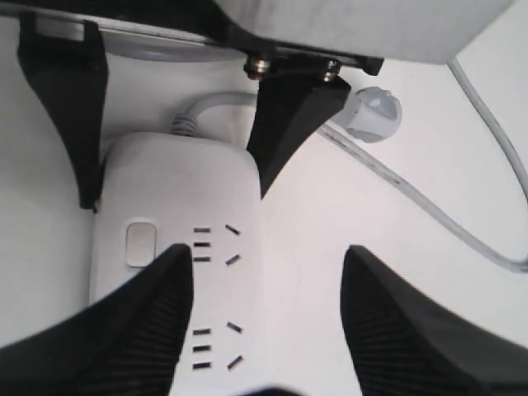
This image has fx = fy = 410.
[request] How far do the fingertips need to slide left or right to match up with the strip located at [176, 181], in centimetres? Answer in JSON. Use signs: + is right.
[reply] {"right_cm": -3.9}
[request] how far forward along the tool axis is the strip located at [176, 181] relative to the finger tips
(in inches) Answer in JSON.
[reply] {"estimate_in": 2.7}
